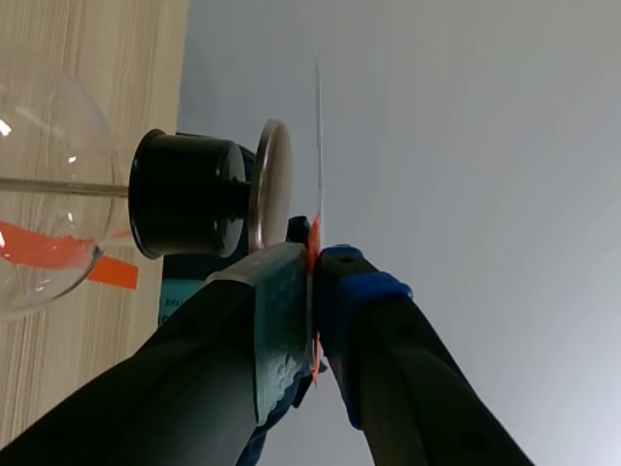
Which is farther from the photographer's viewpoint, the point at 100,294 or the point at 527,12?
the point at 527,12

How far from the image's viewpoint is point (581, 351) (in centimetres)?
125.2

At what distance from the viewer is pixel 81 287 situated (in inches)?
15.12

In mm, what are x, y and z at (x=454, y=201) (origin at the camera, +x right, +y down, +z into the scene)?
(280, -62, 1068)

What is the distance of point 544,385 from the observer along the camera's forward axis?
132.9 cm

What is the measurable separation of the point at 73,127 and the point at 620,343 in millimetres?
1266

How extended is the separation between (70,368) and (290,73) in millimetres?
705

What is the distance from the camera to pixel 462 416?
0.068m

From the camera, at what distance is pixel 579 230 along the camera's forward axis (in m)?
1.071

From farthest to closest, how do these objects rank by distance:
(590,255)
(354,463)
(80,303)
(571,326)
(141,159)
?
(354,463), (571,326), (590,255), (80,303), (141,159)

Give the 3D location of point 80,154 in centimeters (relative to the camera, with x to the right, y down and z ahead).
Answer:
(-14.8, -5.1, 37.7)

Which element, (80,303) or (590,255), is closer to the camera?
(80,303)

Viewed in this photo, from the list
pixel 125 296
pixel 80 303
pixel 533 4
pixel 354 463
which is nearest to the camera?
pixel 80 303

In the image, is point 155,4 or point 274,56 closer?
point 155,4

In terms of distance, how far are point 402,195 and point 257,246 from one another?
0.939 metres

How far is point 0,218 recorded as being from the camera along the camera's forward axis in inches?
11.71

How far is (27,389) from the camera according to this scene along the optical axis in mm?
325

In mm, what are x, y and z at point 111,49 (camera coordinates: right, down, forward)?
(-142, -132, 418)

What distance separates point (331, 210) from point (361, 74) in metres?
0.277

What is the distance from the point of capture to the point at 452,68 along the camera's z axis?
931mm

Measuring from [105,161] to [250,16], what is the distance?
59.2cm

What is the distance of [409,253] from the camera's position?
1147 millimetres

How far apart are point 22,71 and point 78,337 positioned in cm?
17.2
